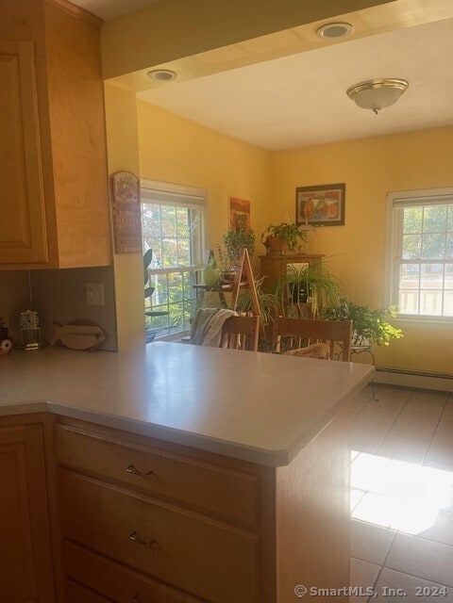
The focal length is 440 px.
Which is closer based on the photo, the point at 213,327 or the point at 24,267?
the point at 24,267

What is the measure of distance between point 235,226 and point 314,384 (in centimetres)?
266

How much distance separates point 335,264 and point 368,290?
0.42 meters

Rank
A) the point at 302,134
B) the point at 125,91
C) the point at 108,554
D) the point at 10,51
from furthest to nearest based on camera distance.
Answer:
the point at 302,134
the point at 125,91
the point at 10,51
the point at 108,554

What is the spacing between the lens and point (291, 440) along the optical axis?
1.05 m

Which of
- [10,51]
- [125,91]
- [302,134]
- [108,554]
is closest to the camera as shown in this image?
[108,554]

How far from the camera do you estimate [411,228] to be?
13.6 feet

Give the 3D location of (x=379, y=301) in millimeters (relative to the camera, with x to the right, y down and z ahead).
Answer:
(1488, 5, 4270)

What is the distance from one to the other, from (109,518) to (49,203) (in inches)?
46.0

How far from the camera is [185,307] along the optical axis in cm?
349

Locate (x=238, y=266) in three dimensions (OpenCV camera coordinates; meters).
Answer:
(0.09, -0.26, 3.21)

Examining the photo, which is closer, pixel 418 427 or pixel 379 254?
pixel 418 427

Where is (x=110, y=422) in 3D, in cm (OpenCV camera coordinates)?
(-33, 35, 125)

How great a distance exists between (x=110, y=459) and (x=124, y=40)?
1658mm

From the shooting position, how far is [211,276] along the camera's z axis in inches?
127

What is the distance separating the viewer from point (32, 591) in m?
1.51

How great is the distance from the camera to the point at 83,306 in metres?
2.14

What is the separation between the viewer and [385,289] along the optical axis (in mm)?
4230

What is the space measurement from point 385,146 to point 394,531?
3.28m

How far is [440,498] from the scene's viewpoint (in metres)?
2.38

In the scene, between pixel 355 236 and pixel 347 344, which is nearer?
pixel 347 344

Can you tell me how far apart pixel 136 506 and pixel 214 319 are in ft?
3.98

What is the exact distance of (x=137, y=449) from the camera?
4.06 feet
